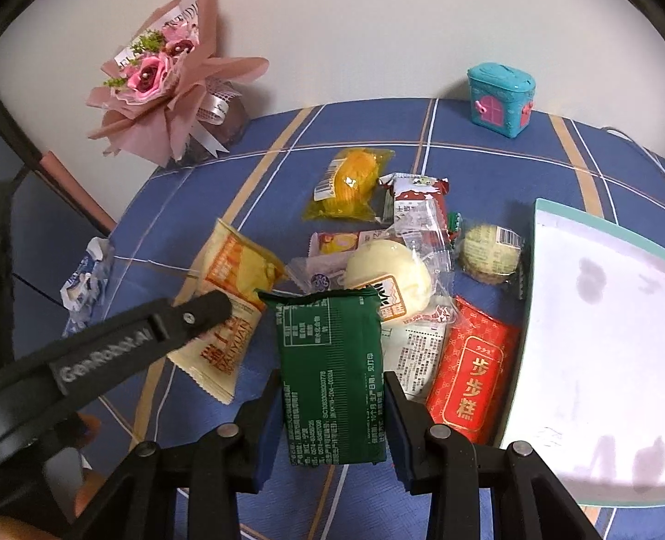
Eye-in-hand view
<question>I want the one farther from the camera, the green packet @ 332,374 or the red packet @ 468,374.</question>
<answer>the red packet</answer>
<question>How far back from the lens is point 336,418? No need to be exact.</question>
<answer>approx. 96 millimetres</answer>
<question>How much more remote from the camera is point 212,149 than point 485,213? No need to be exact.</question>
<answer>approx. 199 millimetres</answer>
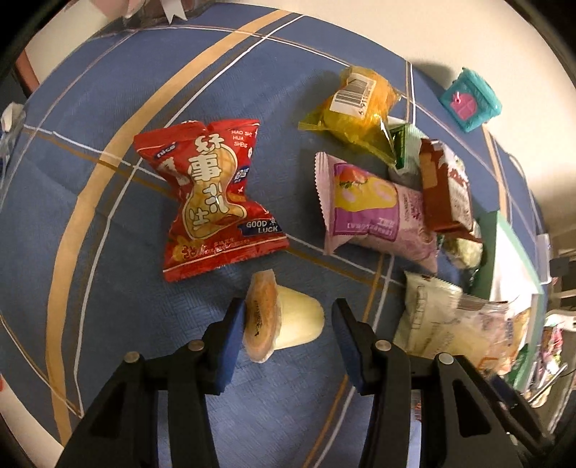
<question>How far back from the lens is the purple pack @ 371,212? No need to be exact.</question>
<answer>approx. 113 millimetres</answer>
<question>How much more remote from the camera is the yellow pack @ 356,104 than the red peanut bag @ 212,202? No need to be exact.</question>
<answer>approx. 30 millimetres</answer>
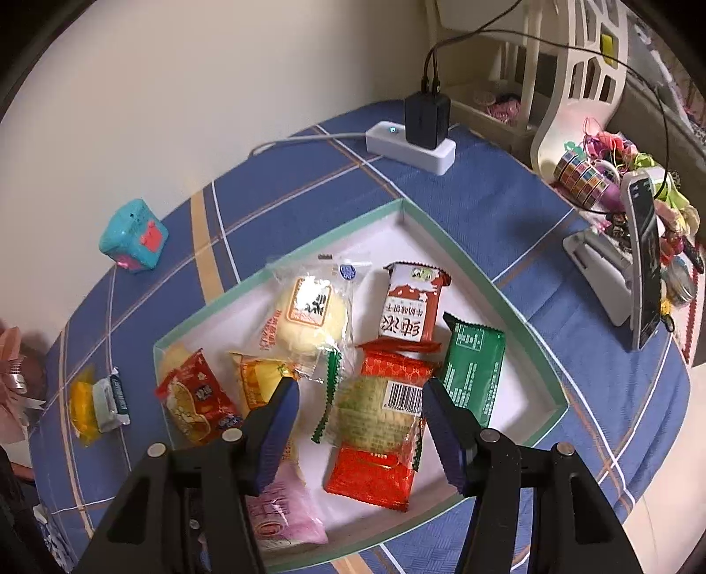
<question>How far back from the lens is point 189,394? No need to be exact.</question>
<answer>approx. 174 millimetres</answer>
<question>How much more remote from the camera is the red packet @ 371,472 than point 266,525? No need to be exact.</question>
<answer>approx. 45 millimetres</answer>
